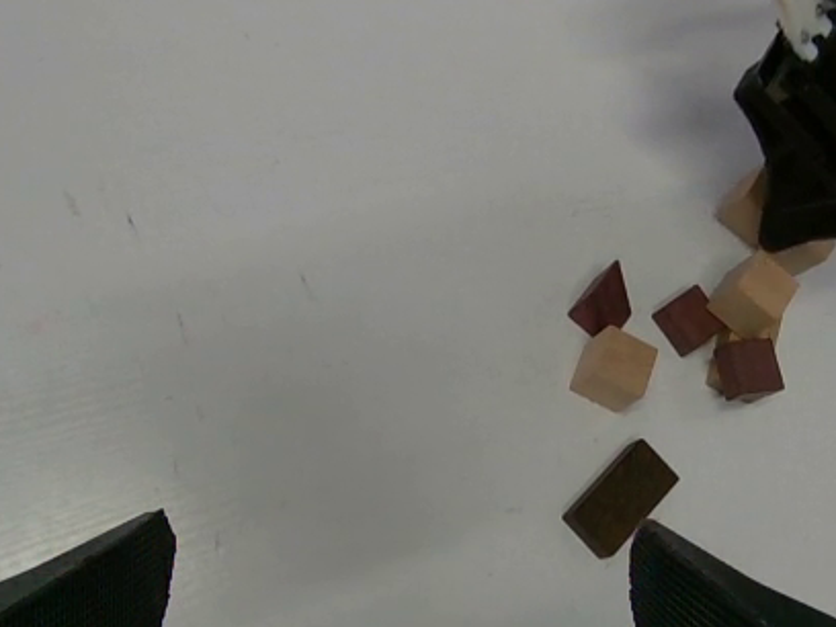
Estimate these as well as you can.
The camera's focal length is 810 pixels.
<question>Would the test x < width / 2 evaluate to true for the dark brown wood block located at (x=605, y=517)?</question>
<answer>No.</answer>
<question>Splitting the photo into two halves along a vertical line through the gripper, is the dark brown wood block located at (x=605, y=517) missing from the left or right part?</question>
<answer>Left.</answer>
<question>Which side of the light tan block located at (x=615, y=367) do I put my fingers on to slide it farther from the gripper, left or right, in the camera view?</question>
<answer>Left.</answer>
